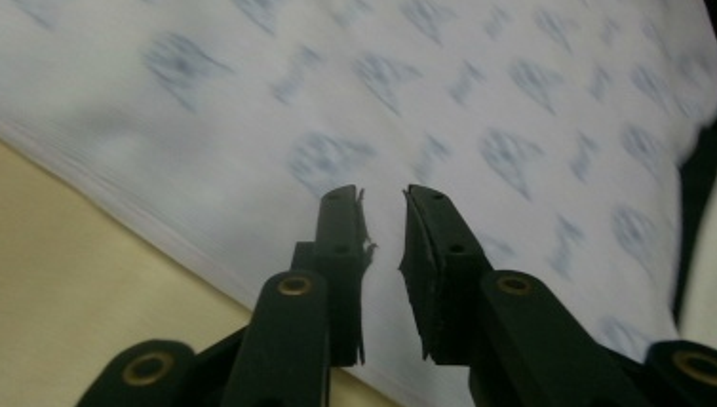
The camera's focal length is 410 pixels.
Input: How far does the spot at (385, 286) lie from the point of view of this shot? Tell me briefly.
Output: Its depth is about 4.8 in.
Input: Depth to the spot at (430, 318), please. Tell me briefly.
Output: Roughly 3.1 in.
Input: Say the depth of the spot at (586, 286). Tell me briefly.
Output: Looks like 6.6 in.
Input: Please report the distance between the lens and the spot at (23, 141). Tell me briefly.
Output: Approximately 4.8 in.
Input: How far is the spot at (430, 318) from the spot at (385, 286)? Tell me briefly.
Output: 1.7 in
Input: Estimate the distance that separates the spot at (23, 141) and the spot at (96, 286). Tell me briefly.
Output: I get 2.0 in.
Input: distance from camera to the spot at (96, 286)? Tell me briefly.
Output: The depth is 4.6 in.
